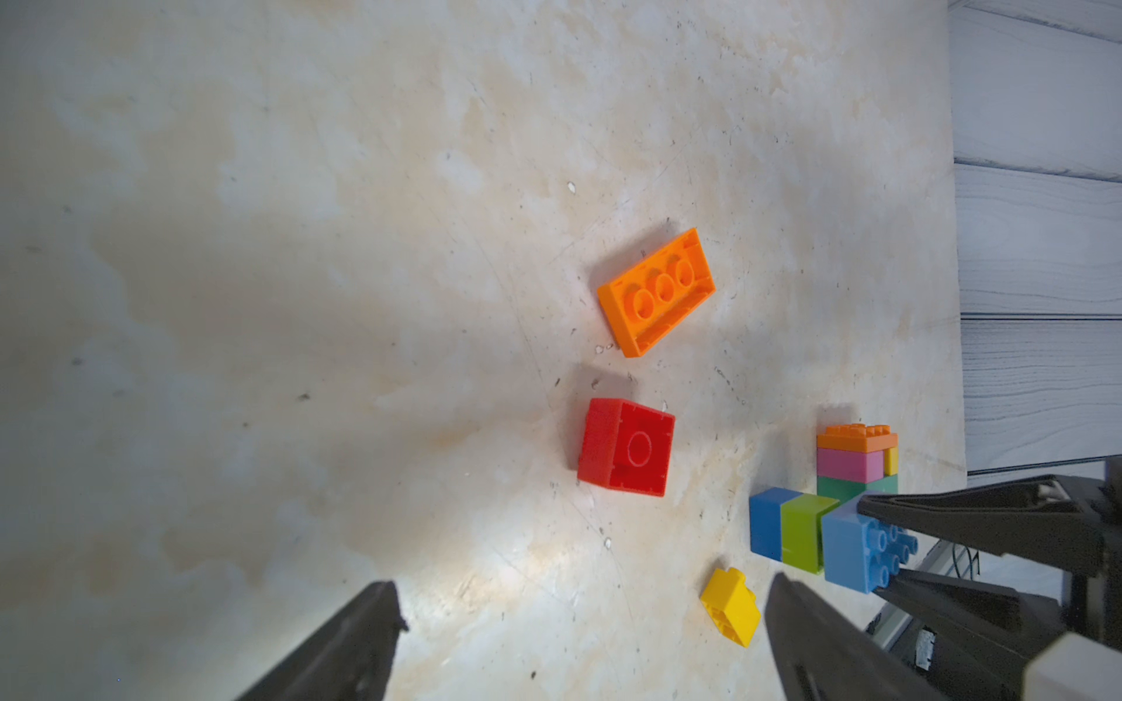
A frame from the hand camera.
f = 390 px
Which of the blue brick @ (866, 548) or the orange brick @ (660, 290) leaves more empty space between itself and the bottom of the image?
The orange brick.
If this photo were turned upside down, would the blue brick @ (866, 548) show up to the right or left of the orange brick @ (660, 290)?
Left.
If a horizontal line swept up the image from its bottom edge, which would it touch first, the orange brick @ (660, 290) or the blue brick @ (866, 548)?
The blue brick.
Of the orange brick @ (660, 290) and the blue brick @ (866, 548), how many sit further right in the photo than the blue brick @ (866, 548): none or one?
None.
